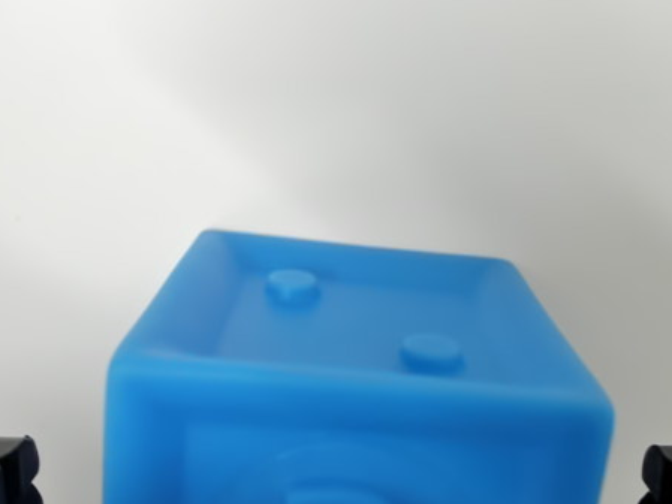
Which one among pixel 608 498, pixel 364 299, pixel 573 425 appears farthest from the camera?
pixel 608 498

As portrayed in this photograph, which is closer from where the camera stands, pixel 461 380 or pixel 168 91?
pixel 461 380

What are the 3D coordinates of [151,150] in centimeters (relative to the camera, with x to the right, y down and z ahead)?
(-3.0, -1.7, 12.5)

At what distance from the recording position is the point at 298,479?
0.286ft

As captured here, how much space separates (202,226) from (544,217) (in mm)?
57

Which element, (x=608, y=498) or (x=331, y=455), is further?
(x=608, y=498)

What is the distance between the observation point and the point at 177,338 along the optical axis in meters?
0.090

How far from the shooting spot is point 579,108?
12.1cm

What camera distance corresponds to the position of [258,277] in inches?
4.63

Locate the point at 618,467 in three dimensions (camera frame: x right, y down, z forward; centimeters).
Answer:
(5.2, 4.0, 13.8)

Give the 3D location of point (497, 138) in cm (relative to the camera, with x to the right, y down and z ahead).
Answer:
(2.6, -1.8, 12.3)

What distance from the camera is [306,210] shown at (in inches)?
4.98

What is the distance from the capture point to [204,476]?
87 millimetres

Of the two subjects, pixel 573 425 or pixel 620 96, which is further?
pixel 620 96

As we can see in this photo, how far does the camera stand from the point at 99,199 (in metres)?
0.127

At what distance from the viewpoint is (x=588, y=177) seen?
124mm

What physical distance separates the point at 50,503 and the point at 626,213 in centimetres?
11.6

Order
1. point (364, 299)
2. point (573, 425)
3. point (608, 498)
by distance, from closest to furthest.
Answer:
point (573, 425)
point (364, 299)
point (608, 498)

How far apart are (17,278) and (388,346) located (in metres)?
0.070

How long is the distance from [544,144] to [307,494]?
0.069 meters

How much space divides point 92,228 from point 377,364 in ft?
0.200

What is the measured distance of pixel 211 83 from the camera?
4.78 inches

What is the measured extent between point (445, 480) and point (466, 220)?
0.169ft
